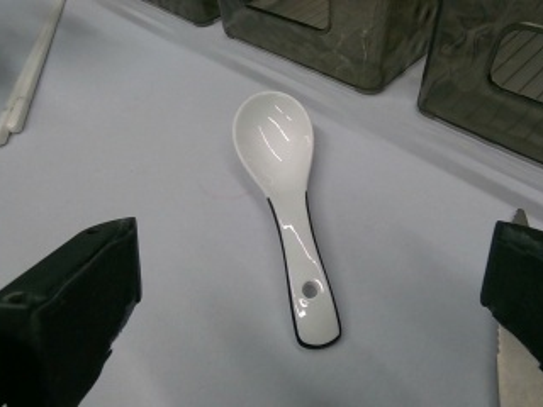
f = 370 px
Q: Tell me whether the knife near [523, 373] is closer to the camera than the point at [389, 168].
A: Yep.
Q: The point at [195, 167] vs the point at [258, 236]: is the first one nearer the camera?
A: Nope.
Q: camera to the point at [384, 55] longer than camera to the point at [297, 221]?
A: Yep.
